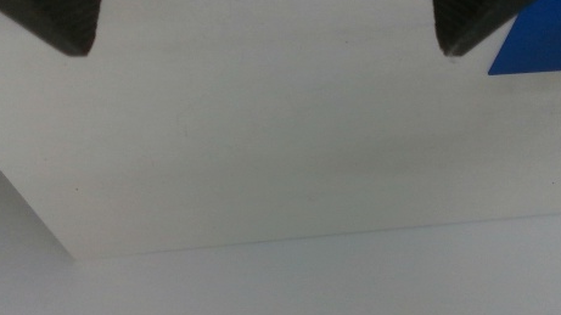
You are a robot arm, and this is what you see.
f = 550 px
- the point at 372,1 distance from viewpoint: 33.7 cm
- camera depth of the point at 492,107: 44.9 cm
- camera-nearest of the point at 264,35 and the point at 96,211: The point at 264,35
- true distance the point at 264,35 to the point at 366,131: 14.8 cm
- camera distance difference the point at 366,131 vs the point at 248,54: 9.6 cm
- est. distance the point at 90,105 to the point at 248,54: 12.5 cm
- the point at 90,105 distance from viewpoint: 40.5 cm
